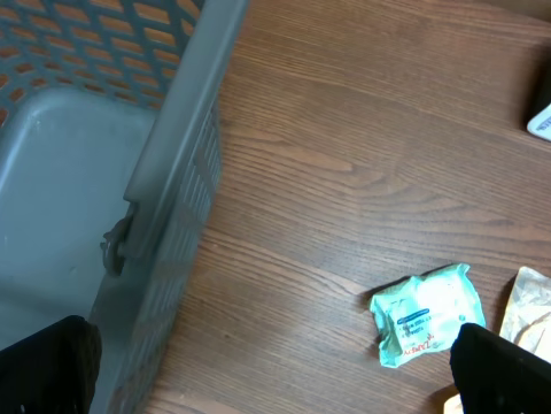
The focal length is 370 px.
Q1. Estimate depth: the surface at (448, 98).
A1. 433 millimeters

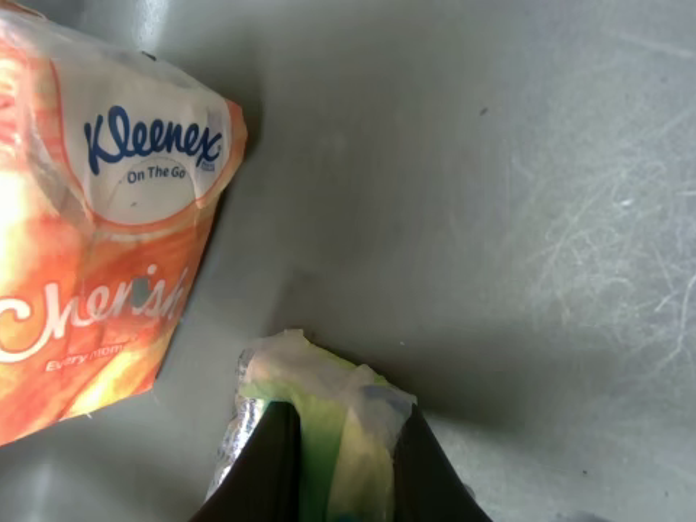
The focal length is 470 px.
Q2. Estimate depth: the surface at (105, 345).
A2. 90 millimeters

